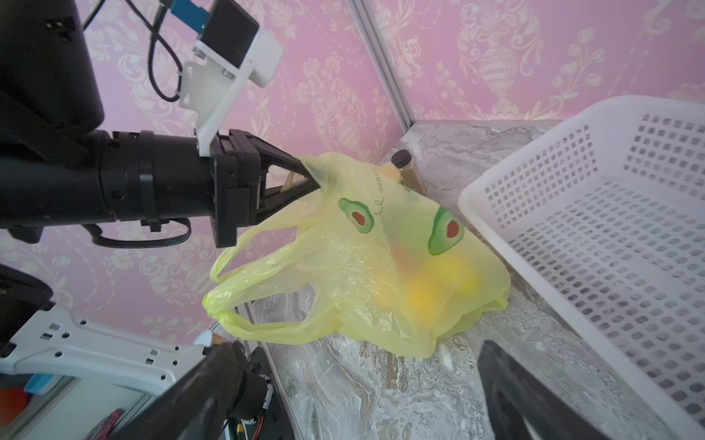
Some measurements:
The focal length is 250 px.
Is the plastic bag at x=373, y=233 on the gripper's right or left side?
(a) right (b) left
a
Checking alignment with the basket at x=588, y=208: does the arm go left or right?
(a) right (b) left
a
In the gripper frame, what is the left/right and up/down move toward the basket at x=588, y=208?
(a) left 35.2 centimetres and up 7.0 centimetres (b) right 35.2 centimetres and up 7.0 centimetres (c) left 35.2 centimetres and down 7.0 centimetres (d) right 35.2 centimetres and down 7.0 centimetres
d
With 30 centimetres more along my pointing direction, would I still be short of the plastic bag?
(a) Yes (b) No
b
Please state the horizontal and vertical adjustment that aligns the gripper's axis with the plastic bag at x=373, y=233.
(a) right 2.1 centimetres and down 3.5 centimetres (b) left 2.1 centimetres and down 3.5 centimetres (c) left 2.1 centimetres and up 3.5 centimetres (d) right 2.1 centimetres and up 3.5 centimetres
a
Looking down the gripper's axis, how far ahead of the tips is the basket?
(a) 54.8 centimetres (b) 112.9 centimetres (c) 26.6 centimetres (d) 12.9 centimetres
c
